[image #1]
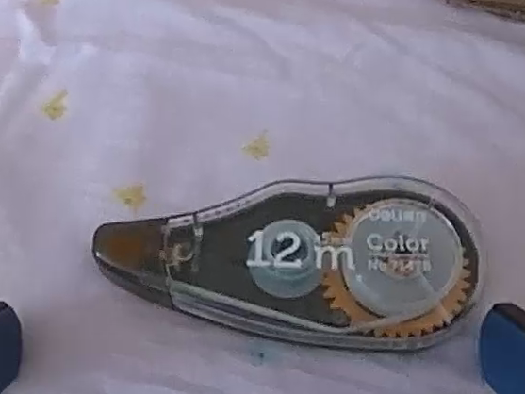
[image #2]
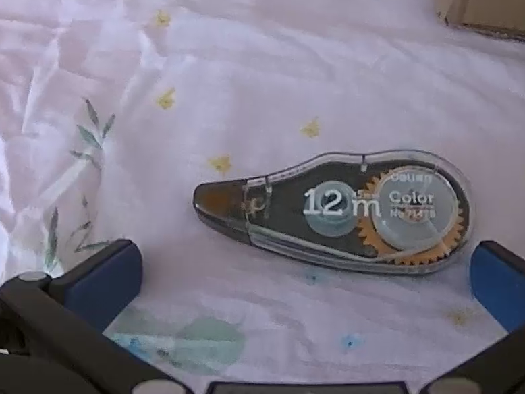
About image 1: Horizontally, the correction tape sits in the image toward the right.
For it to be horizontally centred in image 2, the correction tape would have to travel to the left.
